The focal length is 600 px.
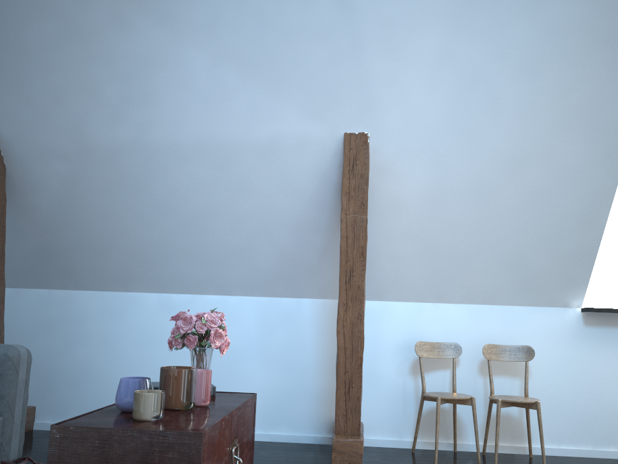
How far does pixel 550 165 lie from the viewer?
135 inches

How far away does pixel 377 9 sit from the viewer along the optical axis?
120 inches

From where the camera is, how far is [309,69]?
3.24 meters

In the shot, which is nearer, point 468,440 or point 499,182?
point 499,182

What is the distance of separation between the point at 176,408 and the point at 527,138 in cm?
242

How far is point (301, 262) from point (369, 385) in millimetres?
937

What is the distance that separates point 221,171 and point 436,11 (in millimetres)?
1506

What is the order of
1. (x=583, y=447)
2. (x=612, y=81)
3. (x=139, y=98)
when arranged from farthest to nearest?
(x=583, y=447), (x=139, y=98), (x=612, y=81)

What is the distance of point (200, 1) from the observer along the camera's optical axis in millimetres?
3106

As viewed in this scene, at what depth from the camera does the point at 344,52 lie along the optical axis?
3.18 m

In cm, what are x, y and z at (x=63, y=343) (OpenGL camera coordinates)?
(-170, -77, -416)

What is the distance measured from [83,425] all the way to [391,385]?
2615 millimetres

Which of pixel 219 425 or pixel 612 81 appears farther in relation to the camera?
pixel 612 81

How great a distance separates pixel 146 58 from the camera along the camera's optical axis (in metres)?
3.29

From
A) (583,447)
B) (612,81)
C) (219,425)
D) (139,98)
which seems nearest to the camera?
(219,425)

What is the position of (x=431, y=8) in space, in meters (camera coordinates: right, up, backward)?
(0.62, 1.13, -3.03)

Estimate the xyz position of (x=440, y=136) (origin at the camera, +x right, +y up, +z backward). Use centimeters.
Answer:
(75, 54, -339)

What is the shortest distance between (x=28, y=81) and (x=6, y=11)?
38 centimetres

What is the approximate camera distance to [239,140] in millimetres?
3499

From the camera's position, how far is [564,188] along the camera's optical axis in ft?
11.5

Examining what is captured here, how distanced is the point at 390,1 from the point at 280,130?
0.92 m

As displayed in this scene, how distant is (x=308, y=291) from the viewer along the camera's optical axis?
4.05 m

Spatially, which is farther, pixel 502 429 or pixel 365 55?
pixel 502 429
